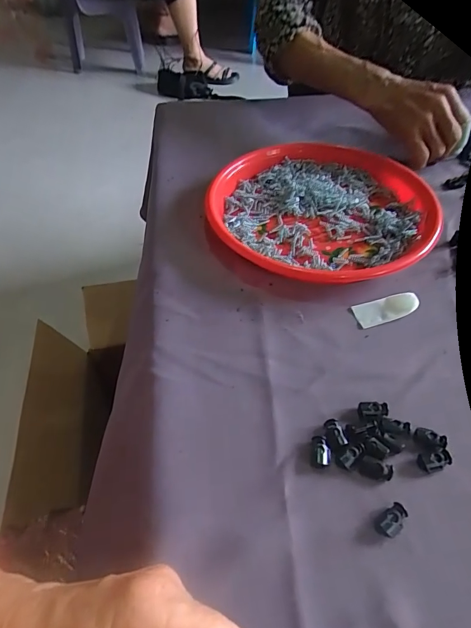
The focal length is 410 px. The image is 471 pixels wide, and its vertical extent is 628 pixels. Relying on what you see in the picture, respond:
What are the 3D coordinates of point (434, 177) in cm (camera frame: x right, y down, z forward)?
(24.4, -16.6, 50.2)

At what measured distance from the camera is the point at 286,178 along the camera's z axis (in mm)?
485

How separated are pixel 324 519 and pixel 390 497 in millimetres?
45

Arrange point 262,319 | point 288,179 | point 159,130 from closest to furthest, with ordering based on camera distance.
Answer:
point 262,319 → point 288,179 → point 159,130

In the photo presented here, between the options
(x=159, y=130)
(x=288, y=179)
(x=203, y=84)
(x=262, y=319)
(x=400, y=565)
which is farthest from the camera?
(x=203, y=84)

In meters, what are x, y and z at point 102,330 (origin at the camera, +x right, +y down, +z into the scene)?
(-0.240, 0.030, 0.738)

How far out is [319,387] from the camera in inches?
12.53

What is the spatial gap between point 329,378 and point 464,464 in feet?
0.345

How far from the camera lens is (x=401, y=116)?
457 mm

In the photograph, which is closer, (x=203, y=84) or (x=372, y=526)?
(x=372, y=526)

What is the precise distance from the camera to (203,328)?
359mm

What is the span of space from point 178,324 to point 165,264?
7.7 cm

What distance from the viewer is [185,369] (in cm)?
32.8

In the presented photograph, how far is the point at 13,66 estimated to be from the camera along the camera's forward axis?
2109 mm

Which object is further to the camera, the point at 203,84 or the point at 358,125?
the point at 203,84

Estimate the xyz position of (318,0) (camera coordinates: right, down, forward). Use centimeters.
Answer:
(11.9, -44.9, 58.7)

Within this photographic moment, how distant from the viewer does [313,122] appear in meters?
0.592

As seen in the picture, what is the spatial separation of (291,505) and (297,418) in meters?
0.061

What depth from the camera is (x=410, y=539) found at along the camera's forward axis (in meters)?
0.248

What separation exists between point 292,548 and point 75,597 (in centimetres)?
13.0

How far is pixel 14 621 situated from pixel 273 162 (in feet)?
1.571

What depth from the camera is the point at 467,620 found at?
223mm
